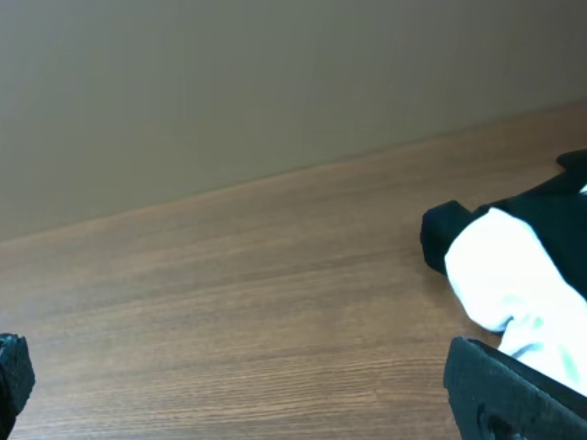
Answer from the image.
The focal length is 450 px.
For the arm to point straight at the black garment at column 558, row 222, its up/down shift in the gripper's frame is 92 millimeters down.
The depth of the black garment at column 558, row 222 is 343 millimeters.
